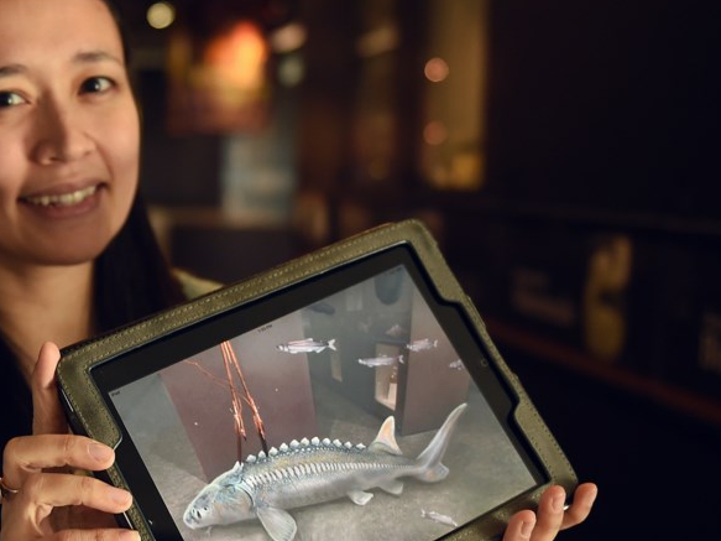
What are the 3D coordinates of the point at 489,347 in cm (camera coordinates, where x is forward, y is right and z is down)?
(87, 10, 6)

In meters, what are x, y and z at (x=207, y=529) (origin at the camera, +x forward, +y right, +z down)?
(0.75, -0.11, 0.19)

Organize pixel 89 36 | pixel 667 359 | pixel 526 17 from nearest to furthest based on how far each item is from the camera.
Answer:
pixel 89 36 < pixel 667 359 < pixel 526 17

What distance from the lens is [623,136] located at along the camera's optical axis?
2.18m

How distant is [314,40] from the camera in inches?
212

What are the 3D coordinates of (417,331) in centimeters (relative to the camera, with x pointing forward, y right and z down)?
(85, 5, 5)

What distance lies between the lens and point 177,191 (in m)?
12.9

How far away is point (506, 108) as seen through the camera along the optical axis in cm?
283

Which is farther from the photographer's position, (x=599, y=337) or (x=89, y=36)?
(x=599, y=337)

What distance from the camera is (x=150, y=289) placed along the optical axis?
1.28 m

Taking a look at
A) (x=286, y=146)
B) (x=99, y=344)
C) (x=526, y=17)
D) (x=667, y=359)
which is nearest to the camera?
(x=99, y=344)

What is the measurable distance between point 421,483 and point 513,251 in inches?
76.8

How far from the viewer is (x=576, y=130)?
241cm

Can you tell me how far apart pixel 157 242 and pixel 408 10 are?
2770 millimetres

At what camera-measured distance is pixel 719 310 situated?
1.80 m

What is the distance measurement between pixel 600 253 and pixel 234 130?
721cm

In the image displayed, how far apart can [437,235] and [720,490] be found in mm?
1659

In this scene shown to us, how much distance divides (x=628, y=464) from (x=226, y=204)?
11.4 meters

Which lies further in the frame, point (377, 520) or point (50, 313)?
point (50, 313)

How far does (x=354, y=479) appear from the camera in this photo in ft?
2.66

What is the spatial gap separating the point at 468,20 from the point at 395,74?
30.5 inches

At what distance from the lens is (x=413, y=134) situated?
12.5 ft

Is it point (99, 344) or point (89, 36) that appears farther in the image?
point (89, 36)
